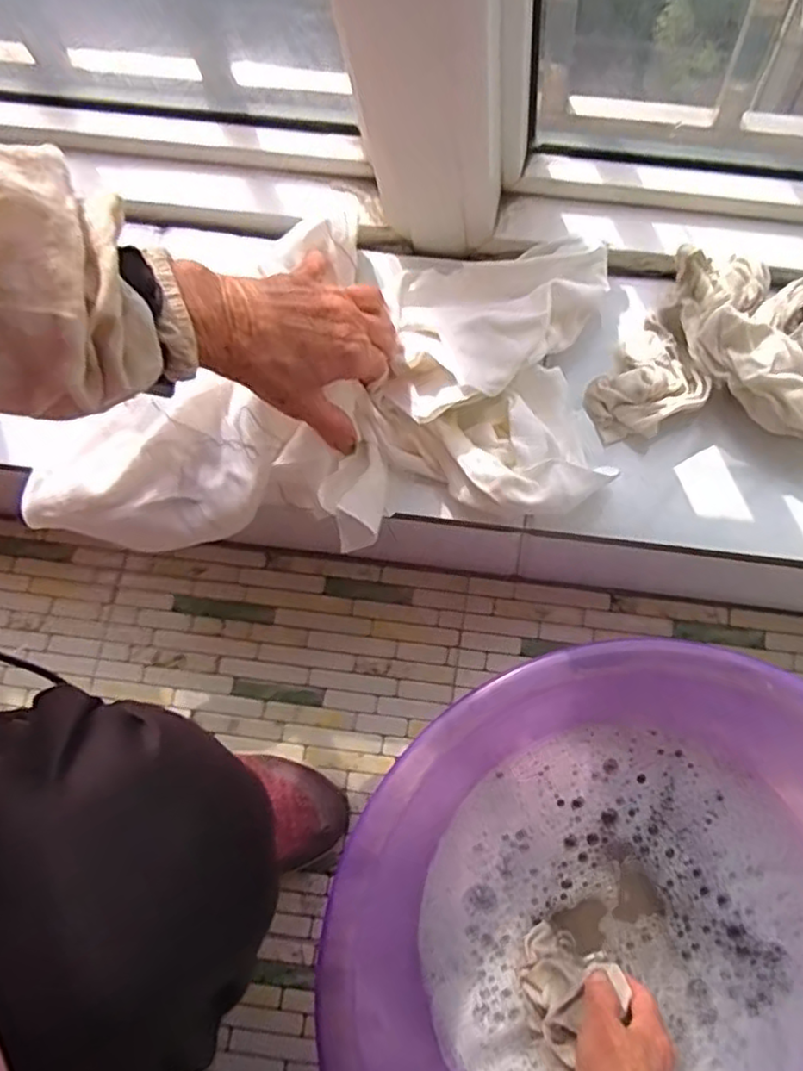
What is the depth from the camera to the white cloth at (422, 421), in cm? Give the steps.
Edges: (29, 473), (618, 473)
Real span across the view ~ 39.5 cm
Span in the image = 618 - 29 = 589 px
Focal length ~ 660 px
Depth = focal length * real span / span in the image = 660 * 39.5 / 589 = 44.3 cm
